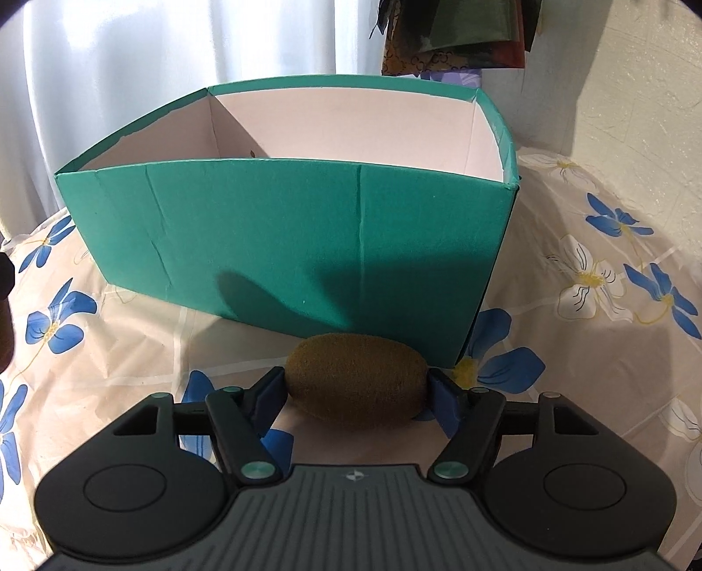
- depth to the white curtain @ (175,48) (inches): 12.6
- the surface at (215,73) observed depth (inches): 14.8
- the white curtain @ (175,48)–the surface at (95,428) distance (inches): 19.1
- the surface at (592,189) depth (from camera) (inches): 12.9
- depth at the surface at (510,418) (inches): 3.2
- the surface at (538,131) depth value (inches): 16.4
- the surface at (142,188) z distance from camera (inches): 5.2
